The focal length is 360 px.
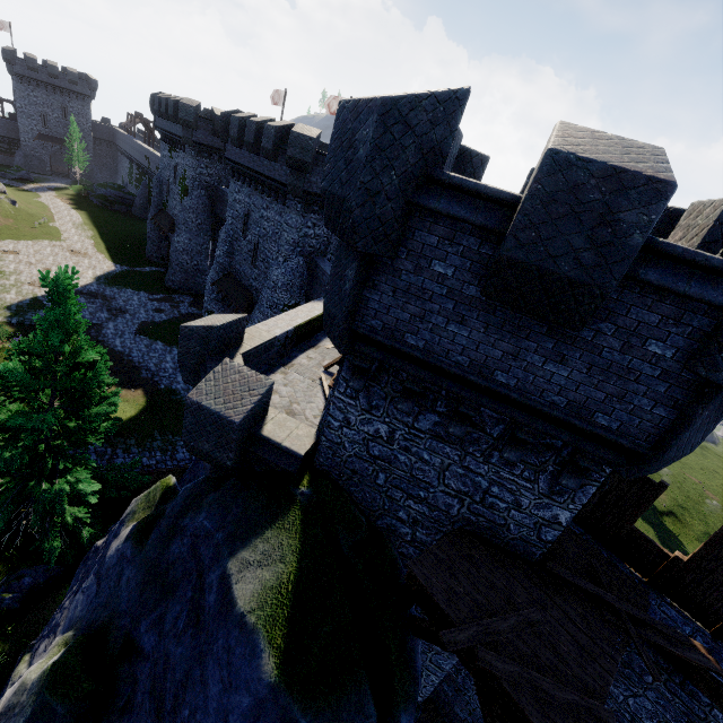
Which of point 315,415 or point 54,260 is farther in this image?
point 54,260

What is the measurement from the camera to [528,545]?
22.7 feet

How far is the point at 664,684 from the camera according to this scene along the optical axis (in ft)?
22.0

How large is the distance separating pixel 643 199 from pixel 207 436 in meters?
8.21

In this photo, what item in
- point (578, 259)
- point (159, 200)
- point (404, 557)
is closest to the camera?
point (578, 259)

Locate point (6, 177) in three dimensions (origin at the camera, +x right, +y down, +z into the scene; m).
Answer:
(-53.29, -27.53, 54.22)

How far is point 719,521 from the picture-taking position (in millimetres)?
36500

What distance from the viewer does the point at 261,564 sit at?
6719 millimetres

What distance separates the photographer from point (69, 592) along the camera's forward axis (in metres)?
11.2

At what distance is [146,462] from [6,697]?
413 inches

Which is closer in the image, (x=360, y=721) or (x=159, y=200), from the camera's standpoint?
(x=360, y=721)

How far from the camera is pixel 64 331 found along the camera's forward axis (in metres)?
10.6

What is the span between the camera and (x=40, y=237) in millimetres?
39031

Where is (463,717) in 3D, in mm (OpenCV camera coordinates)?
(2917, 10167, 10312)

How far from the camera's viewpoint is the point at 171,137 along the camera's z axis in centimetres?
3631

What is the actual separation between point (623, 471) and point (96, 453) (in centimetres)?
2057

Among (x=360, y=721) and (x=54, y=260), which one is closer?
(x=360, y=721)

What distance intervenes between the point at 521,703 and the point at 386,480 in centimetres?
378

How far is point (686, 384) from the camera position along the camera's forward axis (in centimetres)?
471

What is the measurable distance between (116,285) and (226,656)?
38238 millimetres

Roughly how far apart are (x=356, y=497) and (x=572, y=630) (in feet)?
14.4

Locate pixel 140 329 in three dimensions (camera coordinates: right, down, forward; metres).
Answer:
(-18.18, -2.65, 29.77)

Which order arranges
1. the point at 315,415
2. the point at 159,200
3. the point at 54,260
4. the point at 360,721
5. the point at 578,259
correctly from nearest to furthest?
the point at 578,259 < the point at 360,721 < the point at 315,415 < the point at 54,260 < the point at 159,200
